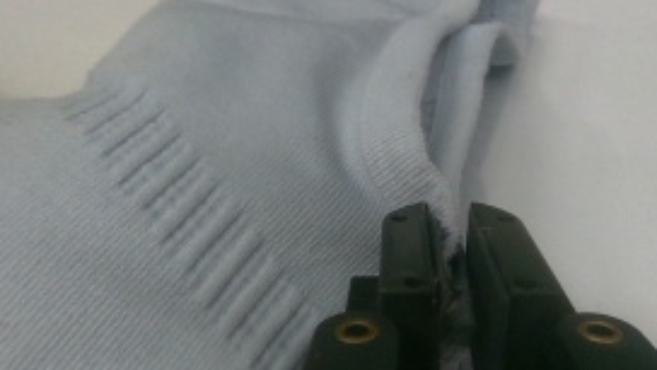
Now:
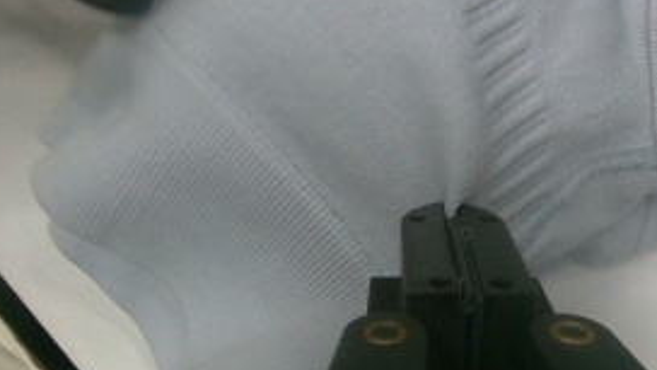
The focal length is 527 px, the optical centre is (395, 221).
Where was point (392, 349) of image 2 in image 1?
on the gripper
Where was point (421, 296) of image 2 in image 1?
on the gripper
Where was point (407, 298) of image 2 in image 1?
on the gripper
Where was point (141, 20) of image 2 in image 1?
out of view
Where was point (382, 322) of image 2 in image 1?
on the gripper
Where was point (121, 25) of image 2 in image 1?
out of view
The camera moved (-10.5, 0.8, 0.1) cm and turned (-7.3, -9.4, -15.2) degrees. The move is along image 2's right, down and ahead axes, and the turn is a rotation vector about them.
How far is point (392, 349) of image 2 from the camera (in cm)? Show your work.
In image 1: it moves with the camera, so can't triangulate
Estimated depth ~ 6.8 cm
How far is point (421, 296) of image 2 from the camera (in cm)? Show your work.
In image 1: it moves with the camera, so can't triangulate
Estimated depth ~ 7.7 cm
